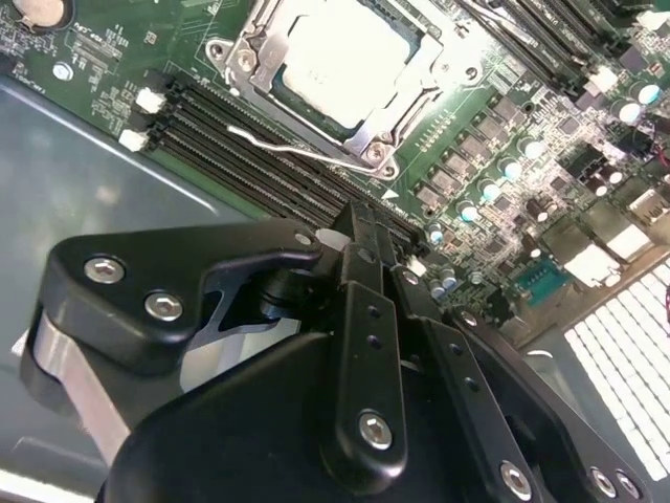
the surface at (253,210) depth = 0.216 metres
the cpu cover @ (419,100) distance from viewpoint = 0.180 metres
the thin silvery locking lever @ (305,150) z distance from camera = 0.198 metres
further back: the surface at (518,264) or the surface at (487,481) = the surface at (518,264)
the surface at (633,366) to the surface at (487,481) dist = 0.156 metres
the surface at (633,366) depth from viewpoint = 0.176 metres
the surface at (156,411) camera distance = 0.059 metres
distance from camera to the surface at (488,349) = 0.107 metres
